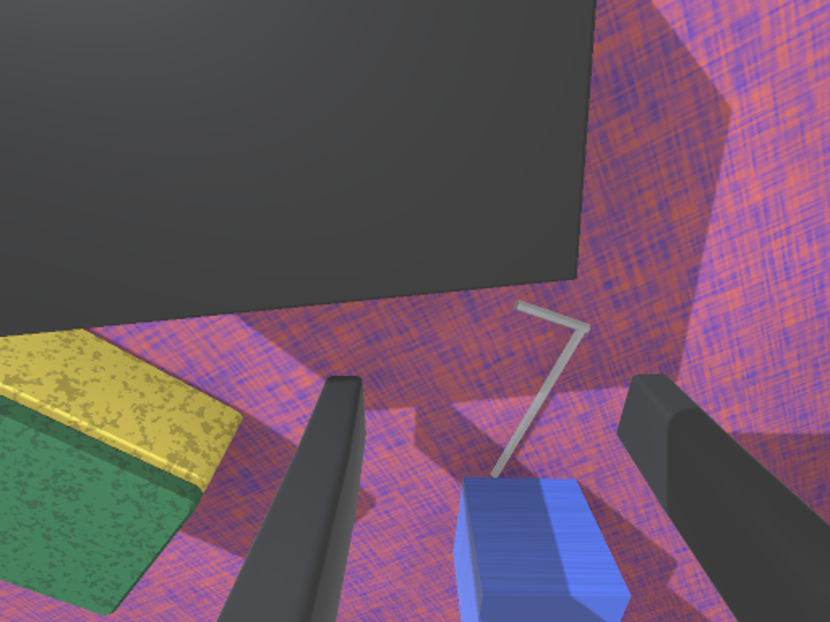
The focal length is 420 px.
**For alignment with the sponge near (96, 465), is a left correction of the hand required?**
yes

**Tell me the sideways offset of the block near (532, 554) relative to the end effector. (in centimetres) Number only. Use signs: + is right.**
+1.4

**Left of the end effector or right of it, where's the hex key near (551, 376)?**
right

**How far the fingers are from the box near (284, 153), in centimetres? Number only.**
8.2

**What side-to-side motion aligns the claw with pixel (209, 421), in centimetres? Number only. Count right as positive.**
-8.1

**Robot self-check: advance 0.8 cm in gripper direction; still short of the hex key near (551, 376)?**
yes

